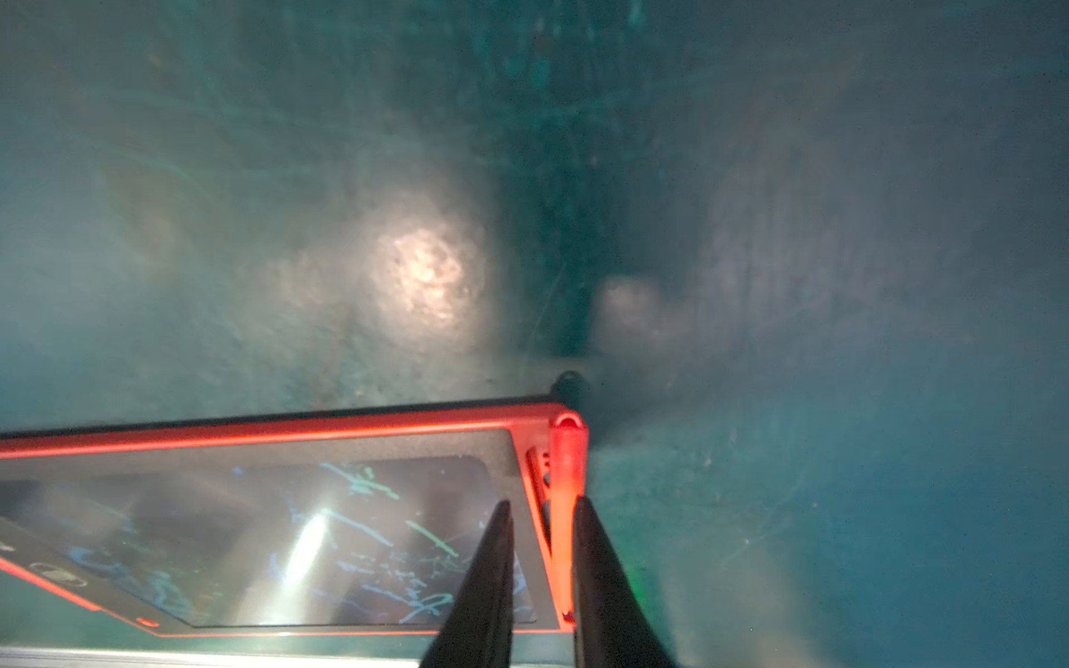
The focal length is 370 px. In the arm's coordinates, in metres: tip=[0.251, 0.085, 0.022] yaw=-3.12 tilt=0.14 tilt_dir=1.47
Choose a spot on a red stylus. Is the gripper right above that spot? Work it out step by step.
Red stylus: pixel (567, 456)
Going straight down, the gripper lands at: (538, 489)
Offset right in the picture: about 0.006 m
Offset up in the picture: about 0.017 m
Picture right, in the arm's axes = (cos(yaw), sin(yaw)) = (cos(-3.12), sin(-3.12)) = (-1.000, -0.022)
Picture up, in the arm's axes = (-sin(yaw), cos(yaw)) = (0.022, -1.000)
Move = offset right * picture right + offset up * picture up = 0.006 * (-1.000, -0.022) + 0.017 * (0.022, -1.000) = (-0.006, -0.017) m
New position = tip + move = (0.251, 0.085) + (-0.006, -0.017) = (0.245, 0.068) m
Distance to move = sqrt((-0.006)^2 + (-0.017)^2) = 0.018 m
Lined up (within 0.02 m)? 0.018 < 0.02, so yes
